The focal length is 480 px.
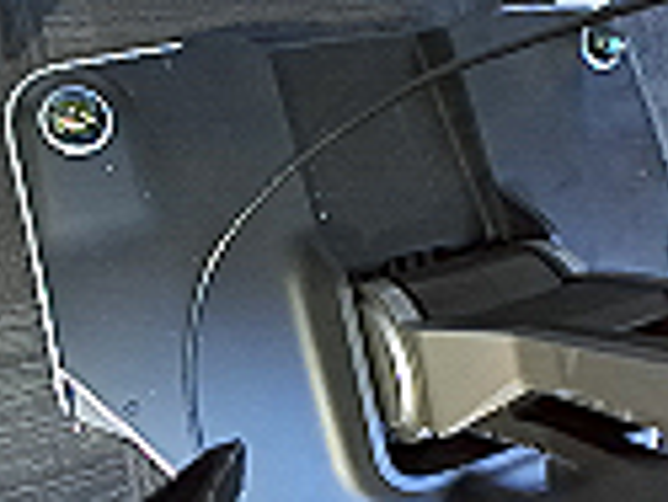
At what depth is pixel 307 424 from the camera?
1.303 ft

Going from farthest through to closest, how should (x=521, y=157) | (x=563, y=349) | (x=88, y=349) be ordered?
(x=521, y=157) > (x=88, y=349) > (x=563, y=349)

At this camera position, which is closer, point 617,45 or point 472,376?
point 472,376

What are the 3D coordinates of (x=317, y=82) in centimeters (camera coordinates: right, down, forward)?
(-1.7, -17.5, 50.5)

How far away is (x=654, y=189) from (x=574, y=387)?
17.14 inches

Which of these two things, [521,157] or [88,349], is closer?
[88,349]

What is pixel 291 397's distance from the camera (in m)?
0.397

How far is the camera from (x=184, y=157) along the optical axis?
406mm

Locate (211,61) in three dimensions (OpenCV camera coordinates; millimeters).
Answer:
(-111, -170, 429)

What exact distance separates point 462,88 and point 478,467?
1.212 ft

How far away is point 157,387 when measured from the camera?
369 millimetres

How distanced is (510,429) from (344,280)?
0.543ft

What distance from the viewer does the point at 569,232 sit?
515 millimetres

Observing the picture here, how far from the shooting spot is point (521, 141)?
51.7cm

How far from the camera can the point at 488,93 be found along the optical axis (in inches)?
20.31

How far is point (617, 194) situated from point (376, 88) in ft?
0.941

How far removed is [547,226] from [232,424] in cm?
33.2

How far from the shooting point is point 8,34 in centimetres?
59.7

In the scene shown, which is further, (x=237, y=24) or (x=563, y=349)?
(x=237, y=24)

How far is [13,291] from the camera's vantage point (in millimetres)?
585

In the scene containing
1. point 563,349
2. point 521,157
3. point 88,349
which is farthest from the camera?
point 521,157

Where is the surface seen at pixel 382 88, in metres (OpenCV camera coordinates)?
(0.051, -0.175, 0.524)

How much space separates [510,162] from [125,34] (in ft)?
1.736
